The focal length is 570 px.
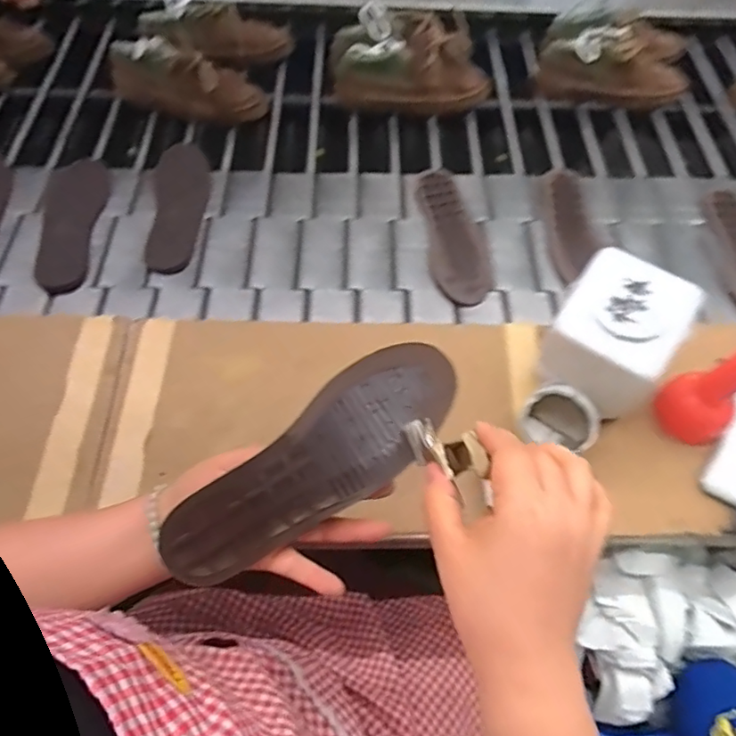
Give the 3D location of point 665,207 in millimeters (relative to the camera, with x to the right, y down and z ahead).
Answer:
(433, -234, 826)

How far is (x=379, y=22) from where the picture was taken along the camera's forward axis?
2.984 feet

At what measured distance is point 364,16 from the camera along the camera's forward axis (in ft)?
2.983

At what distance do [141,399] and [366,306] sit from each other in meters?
0.292

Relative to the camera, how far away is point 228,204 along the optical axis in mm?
802

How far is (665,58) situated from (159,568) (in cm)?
110.6

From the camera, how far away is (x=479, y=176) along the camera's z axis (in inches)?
33.36

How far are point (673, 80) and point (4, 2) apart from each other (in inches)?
43.14

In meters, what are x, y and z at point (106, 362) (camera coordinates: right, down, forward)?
(-0.284, -0.006, 0.615)

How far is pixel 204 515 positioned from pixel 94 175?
2.033 feet

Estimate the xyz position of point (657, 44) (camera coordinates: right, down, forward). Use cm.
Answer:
(50.2, -56.2, 98.4)

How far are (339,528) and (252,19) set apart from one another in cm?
93.7

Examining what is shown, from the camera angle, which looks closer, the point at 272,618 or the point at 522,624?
the point at 522,624

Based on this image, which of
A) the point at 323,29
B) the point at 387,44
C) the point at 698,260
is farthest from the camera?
the point at 323,29

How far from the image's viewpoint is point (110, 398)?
589mm

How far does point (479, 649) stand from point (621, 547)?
0.369m

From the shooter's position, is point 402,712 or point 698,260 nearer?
point 402,712

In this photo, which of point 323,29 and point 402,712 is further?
point 323,29

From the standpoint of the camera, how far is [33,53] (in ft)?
3.025

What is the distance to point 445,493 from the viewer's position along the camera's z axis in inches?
12.97

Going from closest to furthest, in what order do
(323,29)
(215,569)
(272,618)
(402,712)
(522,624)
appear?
1. (522,624)
2. (215,569)
3. (402,712)
4. (272,618)
5. (323,29)

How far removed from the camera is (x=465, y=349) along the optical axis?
63.6 centimetres

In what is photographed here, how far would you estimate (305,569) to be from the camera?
39.4cm
